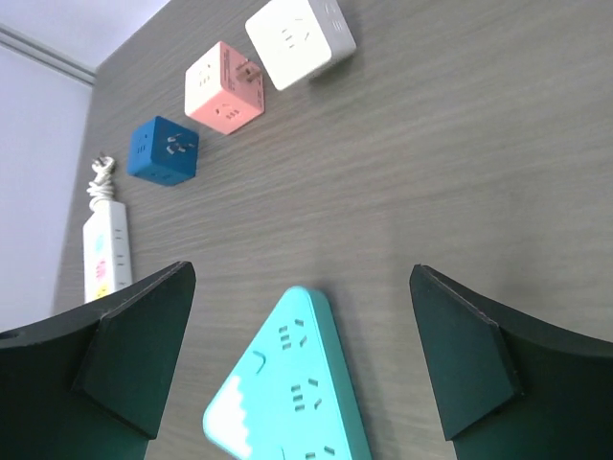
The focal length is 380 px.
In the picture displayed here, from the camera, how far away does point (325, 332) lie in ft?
0.870

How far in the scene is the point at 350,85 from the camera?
1.069 ft

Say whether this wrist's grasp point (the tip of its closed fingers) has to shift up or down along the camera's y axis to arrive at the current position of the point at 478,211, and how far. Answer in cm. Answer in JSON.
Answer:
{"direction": "up", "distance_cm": 2.9}

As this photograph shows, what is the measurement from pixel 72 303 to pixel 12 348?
2.284 feet

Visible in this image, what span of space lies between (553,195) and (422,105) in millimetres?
112

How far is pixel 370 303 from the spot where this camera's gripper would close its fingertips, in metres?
0.135

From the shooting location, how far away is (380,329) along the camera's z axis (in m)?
0.262

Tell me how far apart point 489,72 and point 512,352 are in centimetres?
23.1

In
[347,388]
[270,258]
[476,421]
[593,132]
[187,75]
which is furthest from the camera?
[187,75]

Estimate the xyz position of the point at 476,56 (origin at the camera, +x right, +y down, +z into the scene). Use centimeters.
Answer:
(11.7, -12.0, 25.7)

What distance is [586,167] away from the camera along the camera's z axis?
0.204 m

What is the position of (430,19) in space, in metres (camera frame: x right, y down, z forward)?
(0.095, -0.162, 0.287)

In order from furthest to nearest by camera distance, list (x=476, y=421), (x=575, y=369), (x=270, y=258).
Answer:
1. (x=270, y=258)
2. (x=476, y=421)
3. (x=575, y=369)

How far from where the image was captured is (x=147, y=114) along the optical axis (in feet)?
1.916

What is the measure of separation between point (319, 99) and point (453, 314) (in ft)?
0.925

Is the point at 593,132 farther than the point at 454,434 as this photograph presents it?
Yes

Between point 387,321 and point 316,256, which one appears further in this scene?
point 316,256

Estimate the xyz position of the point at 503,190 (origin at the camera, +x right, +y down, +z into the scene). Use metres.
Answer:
(0.120, -0.024, 0.229)

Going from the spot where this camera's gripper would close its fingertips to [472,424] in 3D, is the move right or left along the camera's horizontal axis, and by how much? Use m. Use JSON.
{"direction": "right", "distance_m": 0.045}

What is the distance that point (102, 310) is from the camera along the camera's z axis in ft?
0.306

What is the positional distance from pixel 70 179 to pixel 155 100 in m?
0.328

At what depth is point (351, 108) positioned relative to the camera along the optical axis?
12.62 inches

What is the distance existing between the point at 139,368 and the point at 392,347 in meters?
0.187

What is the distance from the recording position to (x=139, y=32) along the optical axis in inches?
26.72

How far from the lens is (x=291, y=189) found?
34.7 centimetres

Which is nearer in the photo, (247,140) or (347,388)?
(347,388)

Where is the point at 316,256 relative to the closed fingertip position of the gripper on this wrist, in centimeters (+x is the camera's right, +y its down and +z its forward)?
(1.0, 0.4, 16.3)
